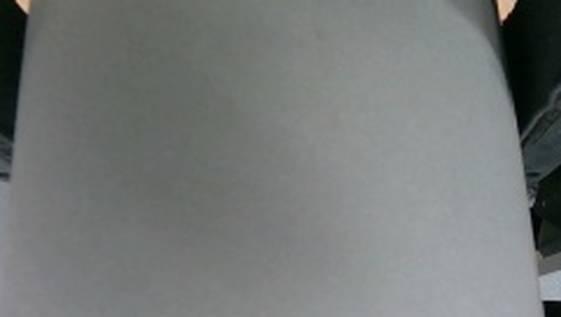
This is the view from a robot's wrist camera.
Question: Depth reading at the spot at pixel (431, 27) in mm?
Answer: 64 millimeters.

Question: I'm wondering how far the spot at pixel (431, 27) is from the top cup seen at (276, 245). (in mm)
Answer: 35 millimeters.

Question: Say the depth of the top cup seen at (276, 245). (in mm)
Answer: 50 millimeters.

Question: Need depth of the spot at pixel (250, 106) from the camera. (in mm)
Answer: 56 millimeters.

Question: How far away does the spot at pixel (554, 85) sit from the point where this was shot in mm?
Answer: 65 millimeters.

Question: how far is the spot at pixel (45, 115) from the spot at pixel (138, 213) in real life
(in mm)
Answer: 22 millimeters.

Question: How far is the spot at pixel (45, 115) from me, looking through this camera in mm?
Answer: 66 millimeters.

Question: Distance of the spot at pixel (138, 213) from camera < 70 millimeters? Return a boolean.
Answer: True

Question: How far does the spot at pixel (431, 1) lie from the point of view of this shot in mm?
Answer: 65 millimeters.

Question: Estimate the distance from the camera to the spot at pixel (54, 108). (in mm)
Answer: 65 millimeters.

